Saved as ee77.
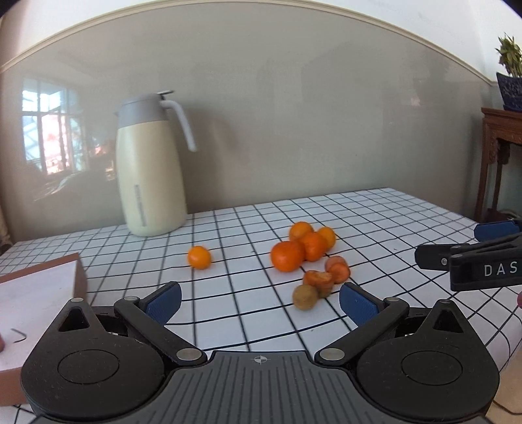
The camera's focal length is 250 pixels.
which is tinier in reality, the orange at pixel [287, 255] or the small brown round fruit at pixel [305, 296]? The small brown round fruit.
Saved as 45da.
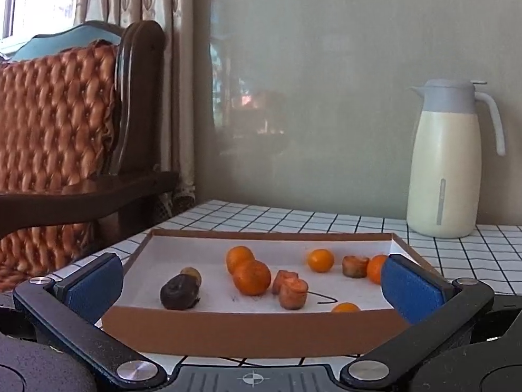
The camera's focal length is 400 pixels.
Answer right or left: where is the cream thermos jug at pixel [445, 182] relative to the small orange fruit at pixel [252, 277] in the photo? Right.
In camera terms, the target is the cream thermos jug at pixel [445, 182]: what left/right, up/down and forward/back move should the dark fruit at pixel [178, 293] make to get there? 39.7 cm right, then 10.2 cm up, then 22.3 cm forward.
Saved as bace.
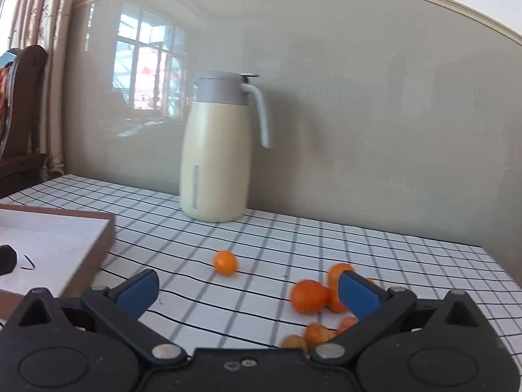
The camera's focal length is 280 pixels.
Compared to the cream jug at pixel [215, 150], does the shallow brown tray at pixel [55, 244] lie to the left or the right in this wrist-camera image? Left.
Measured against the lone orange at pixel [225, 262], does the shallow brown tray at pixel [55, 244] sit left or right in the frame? Left.
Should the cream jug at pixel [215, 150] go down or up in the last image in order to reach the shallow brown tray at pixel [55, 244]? Down.
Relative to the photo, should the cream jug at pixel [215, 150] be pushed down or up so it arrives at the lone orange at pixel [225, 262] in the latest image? Down.
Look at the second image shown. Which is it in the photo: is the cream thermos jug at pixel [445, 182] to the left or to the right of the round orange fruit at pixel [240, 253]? Right.
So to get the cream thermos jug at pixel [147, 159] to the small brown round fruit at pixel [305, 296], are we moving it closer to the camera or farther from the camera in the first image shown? Closer.
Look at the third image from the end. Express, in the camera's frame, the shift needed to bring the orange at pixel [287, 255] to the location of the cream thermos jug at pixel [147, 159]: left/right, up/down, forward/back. 23.5 cm left, then 15.4 cm up, then 9.9 cm forward.
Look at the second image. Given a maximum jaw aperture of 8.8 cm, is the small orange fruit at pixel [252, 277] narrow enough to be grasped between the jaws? Yes.
